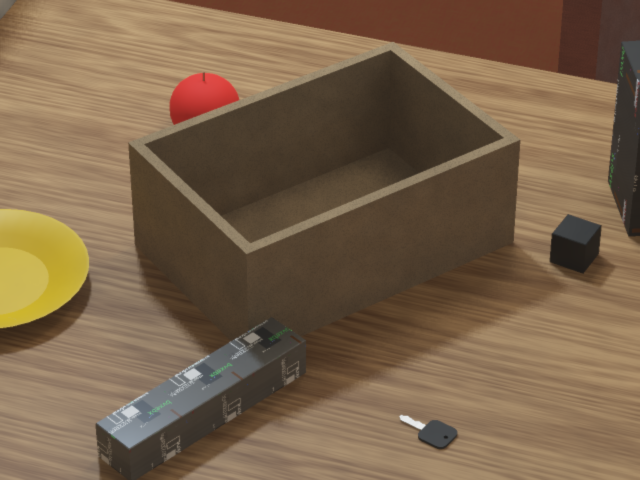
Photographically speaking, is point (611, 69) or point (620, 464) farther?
point (611, 69)

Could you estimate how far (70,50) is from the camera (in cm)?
240.5

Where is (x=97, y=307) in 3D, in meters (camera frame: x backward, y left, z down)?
(-2.066, 0.204, 0.062)

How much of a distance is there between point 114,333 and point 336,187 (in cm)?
29.7

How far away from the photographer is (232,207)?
7.131 feet

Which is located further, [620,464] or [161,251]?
[161,251]

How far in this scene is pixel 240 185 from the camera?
85.20 inches

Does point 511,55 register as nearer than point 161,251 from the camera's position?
No

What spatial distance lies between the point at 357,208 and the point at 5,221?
1.206ft

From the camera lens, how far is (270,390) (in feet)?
6.452

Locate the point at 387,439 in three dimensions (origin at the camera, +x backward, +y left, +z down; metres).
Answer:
(-1.926, -0.058, 0.171)

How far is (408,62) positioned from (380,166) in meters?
0.120

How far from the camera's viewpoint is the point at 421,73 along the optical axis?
7.068 ft

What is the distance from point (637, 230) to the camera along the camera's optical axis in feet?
7.035

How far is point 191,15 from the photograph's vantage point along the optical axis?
2460 millimetres

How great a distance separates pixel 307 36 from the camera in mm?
2426

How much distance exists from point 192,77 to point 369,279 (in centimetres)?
33.2

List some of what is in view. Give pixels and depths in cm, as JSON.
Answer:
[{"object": "key", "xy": [433, 432], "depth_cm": 192.9}]
